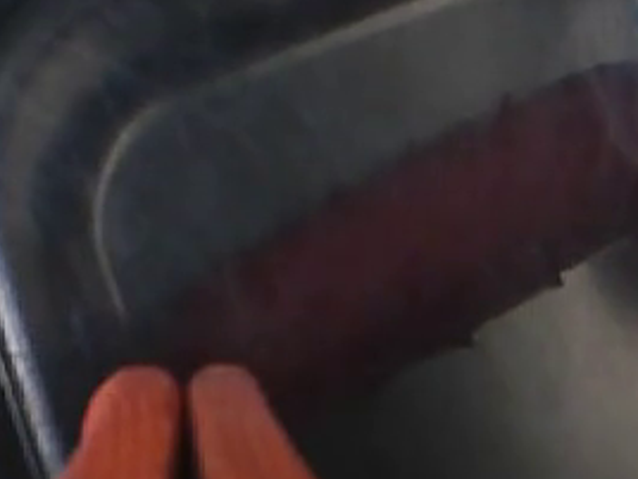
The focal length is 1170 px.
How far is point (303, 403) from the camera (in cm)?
16.2
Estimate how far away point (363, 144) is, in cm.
16.6
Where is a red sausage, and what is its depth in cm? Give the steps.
Pixel: (436, 232)
Endpoints: (390, 160), (490, 317)
Apparent size = √((490 − 390)² + (317 − 160)²) = 186 px
Real size ≈ 2.6 cm
Distance from the camera = focal length × real size / apparent size = 1170 × 2.6 / 186 = 16.4 cm
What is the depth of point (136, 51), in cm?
16.9
